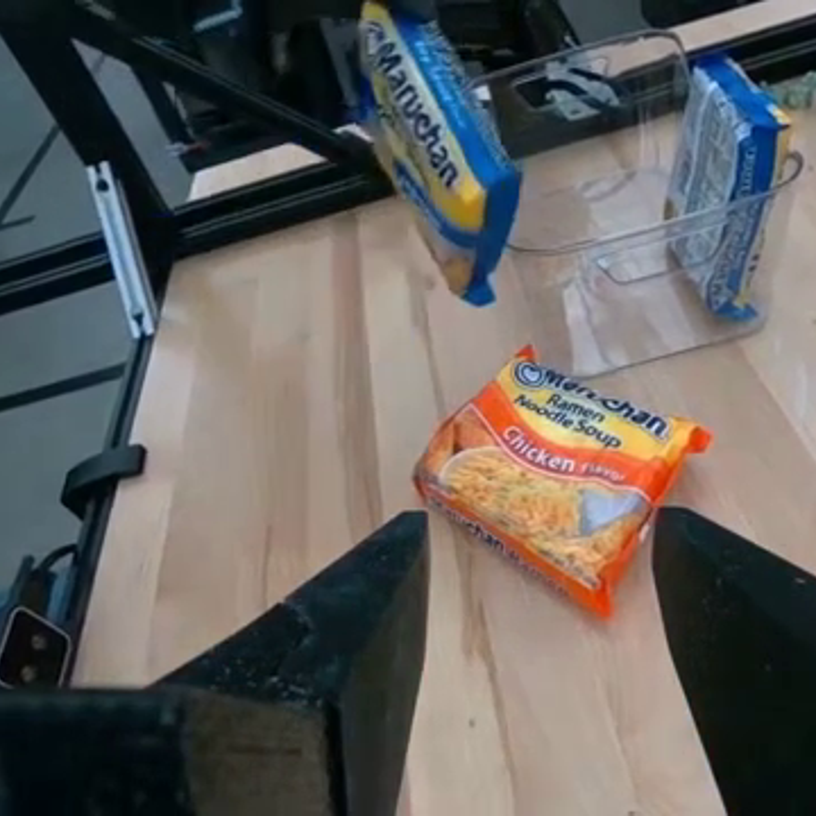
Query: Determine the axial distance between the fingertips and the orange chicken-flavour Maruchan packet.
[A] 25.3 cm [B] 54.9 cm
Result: [A]
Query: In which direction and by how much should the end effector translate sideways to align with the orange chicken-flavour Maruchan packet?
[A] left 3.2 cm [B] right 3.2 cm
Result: [B]
